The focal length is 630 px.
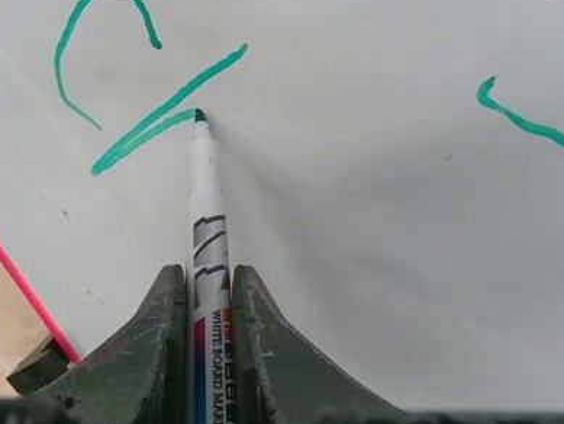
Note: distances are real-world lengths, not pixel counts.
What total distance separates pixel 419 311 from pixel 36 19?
0.149m

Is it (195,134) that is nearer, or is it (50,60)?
(195,134)

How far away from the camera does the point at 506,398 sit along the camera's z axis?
175 millimetres

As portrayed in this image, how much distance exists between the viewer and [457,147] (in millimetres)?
153

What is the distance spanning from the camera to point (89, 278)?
0.778 feet

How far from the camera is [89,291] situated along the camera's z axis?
9.46 inches

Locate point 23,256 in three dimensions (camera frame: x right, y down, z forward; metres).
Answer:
(-0.107, 0.018, 0.251)

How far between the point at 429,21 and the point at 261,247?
0.083 meters

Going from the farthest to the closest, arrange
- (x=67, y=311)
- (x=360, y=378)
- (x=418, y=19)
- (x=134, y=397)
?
(x=67, y=311) > (x=360, y=378) > (x=418, y=19) > (x=134, y=397)

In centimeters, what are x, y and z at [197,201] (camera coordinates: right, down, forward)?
(-2.1, -0.3, 15.3)

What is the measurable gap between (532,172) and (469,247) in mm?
25

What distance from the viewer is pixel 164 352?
90mm

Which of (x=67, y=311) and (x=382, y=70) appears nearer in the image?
(x=382, y=70)

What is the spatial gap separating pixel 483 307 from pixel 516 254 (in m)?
0.018

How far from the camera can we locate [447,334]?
17.6cm

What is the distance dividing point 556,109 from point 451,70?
24 millimetres

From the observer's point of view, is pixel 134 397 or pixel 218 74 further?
pixel 218 74

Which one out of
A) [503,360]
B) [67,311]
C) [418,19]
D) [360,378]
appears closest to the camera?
[418,19]

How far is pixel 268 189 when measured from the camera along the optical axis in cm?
18.2

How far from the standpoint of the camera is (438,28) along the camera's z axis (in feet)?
0.471

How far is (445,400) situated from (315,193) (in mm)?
70

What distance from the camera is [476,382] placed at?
0.582ft

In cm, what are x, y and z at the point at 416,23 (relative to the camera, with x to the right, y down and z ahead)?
(3.1, -4.3, 14.5)
